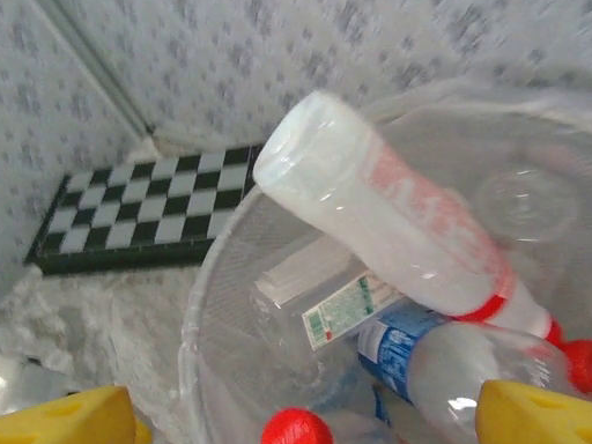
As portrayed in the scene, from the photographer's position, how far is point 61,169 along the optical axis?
774 millimetres

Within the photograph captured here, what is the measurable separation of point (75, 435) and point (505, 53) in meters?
0.431

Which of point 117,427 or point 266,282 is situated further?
point 266,282

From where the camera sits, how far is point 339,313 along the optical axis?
27.0 cm

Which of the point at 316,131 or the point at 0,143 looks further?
the point at 0,143

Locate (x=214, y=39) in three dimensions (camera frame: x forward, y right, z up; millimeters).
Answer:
(582, -104, 232)

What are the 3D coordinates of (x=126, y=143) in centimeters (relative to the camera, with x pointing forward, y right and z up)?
(86.8, -32.3, 14.9)

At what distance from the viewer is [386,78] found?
487 millimetres

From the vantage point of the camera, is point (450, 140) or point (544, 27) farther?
point (544, 27)

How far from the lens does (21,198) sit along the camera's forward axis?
0.729m

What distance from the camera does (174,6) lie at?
570 mm

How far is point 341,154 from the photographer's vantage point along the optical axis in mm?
196

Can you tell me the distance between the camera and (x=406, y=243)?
21.1 cm

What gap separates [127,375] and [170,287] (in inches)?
4.87

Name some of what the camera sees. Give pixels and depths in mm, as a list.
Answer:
- blue-labelled bottle [450, 362]: 228 mm

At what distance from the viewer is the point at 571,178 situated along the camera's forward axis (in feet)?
0.764

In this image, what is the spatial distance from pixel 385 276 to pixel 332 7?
1.070 feet

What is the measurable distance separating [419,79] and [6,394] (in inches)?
17.07
